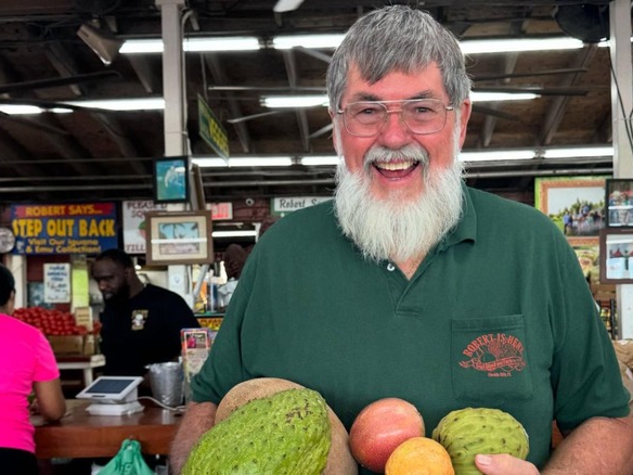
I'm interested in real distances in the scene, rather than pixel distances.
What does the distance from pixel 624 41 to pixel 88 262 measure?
10.3 m

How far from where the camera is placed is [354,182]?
162cm

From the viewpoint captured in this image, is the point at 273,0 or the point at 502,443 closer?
the point at 502,443

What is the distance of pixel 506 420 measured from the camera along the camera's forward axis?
1269 millimetres

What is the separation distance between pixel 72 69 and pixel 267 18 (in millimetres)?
2762

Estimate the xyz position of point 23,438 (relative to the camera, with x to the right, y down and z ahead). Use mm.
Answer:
(-1444, 992, 3877)

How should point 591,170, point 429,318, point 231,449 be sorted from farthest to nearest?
point 591,170, point 429,318, point 231,449

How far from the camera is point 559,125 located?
39.5ft

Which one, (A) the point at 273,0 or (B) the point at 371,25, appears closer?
(B) the point at 371,25

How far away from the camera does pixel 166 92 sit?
6654 mm

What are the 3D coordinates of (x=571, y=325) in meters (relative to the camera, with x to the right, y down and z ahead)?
(0.52, 0.18, 1.55)

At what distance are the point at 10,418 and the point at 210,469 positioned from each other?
3096 millimetres

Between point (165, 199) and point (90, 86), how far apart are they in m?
4.23

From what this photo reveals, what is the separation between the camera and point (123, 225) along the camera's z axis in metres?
13.8

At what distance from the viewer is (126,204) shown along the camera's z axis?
45.0 feet

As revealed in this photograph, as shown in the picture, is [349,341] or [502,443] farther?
[349,341]

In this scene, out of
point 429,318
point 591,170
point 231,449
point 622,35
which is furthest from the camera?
point 591,170

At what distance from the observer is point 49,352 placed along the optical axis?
411 centimetres

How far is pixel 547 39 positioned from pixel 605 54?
9.55 ft

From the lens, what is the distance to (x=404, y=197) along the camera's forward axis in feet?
5.31

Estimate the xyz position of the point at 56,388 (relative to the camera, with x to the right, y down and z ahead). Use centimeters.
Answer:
(-136, 80, 413)

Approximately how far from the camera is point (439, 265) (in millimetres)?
1570

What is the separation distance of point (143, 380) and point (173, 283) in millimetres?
1871
